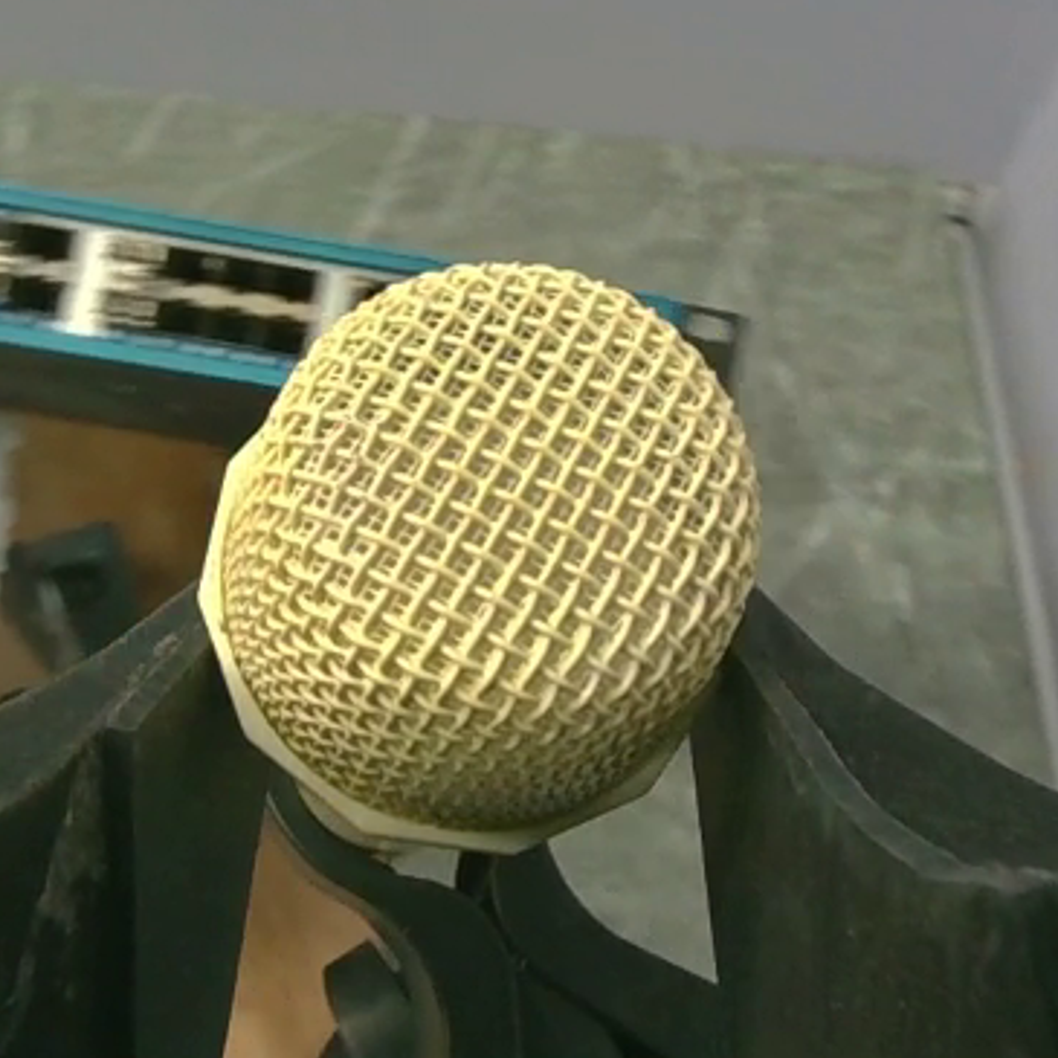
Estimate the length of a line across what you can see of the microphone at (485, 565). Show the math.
Real size ≈ 4.4 cm
Edge pixels: (268, 416), (694, 708)
Apparent size = sqrt((694 - 268)^2 + (708 - 416)^2) = 516 px
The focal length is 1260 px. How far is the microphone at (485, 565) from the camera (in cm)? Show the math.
Distance = focal length * real size / apparent size = 1260 * 4.4 / 516 = 10.7 cm
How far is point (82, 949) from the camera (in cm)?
7.9
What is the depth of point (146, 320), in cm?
34.5
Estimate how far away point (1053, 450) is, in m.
0.693
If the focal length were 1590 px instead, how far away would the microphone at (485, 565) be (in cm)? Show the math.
Distance = focal length * real size / apparent size = 1590 * 4.4 / 516 = 13.6 cm
